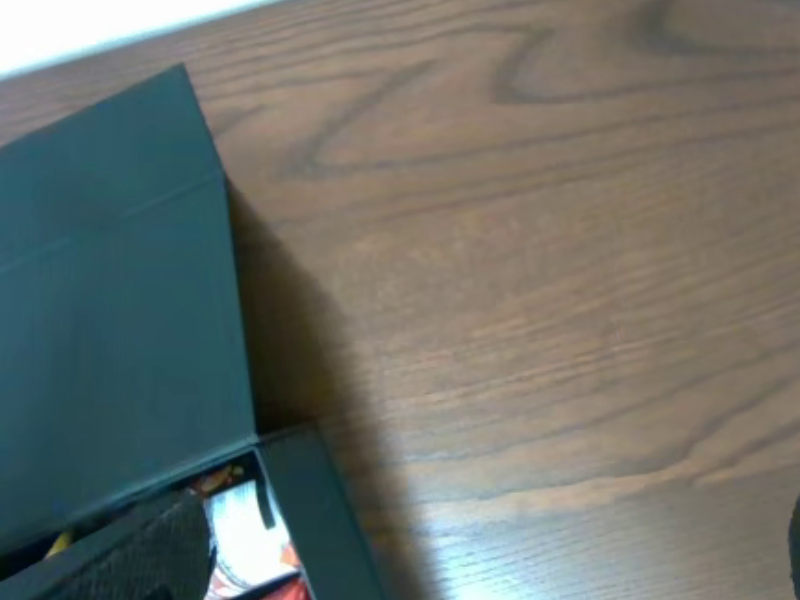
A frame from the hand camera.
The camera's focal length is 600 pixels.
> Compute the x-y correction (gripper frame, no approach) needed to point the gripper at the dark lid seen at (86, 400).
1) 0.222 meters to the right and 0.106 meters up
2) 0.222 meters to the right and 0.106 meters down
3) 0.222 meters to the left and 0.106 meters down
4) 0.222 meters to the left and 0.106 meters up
3
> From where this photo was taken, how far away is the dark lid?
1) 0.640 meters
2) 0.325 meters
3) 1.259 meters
2
